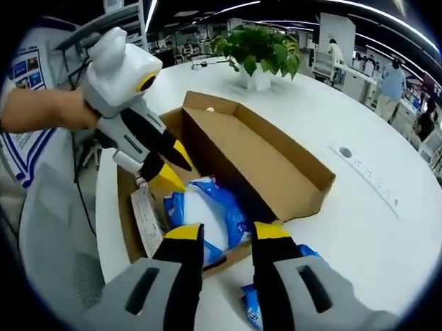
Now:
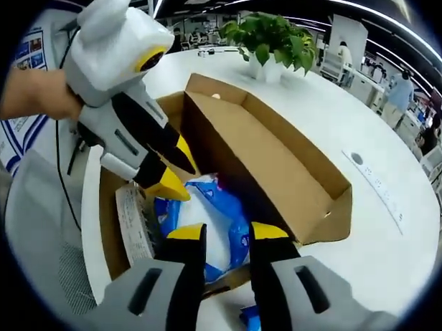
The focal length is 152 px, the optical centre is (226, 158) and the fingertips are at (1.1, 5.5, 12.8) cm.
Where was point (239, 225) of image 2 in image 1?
[234, 214]
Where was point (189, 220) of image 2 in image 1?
[193, 211]
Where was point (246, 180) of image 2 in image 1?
[237, 177]
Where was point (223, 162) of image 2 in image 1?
[219, 165]
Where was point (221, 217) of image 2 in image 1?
[218, 208]
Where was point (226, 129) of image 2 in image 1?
[219, 137]
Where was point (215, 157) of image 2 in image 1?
[210, 160]
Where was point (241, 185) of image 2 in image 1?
[233, 181]
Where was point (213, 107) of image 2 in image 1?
[208, 119]
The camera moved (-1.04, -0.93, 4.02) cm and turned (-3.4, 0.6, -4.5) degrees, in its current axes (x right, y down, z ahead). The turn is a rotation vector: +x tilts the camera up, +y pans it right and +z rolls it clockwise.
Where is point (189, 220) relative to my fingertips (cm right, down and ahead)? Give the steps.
In image 1: (193, 211)
Lens distortion: small
Corrected for the turn = (193, 211) rotated by (3.4, -0.6, 4.5) degrees = (188, 198)
Shift in y = 198 - 220 = -22 px
Pixels from centre = 198 - 158 = 40 px
Depth = (focal length × move down - pixels from centre × move ahead) / shift = (152 × (-0.93) - 40 × 4.02) / (-22) = (-141.36 - 160.8) / (-22) = -302.16 / (-22) = 13.7 cm
Right of the camera ≈ -3.6 cm
Down from the camera ≈ 6.1 cm
From the fingertips = (right, down, depth) - fingertips = (-3.6, 6.1, 13.7) - (1.1, 5.5, 12.8) = (-4.7, 0.6, 0.9) cm
Between the fingers? maybe
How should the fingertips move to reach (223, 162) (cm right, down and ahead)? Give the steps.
In image 1: (219, 165)
Lens distortion: small
Corrected for the turn = (219, 165) rotated by (3.4, -0.6, 4.5) degrees = (217, 155)
Shift in y = 155 - 162 = -7 px, too small to triangulate
Estimated depth ≈ 18.1 cm
Right of the camera = (x - centre x) × depth / focal length = (223 - 226) × 18.1 / 152 = -0.4 cm
Down from the camera = (y - centre y) × depth / focal length = (162 - 158) × 18.1 / 152 = 0.5 cm
From the fingertips = (right, down, depth) - fingertips = (-0.4, 0.5, 18.1) - (1.1, 5.5, 12.8) = (-1.5, -5.0, 5.3) cm
Between the fingers? no
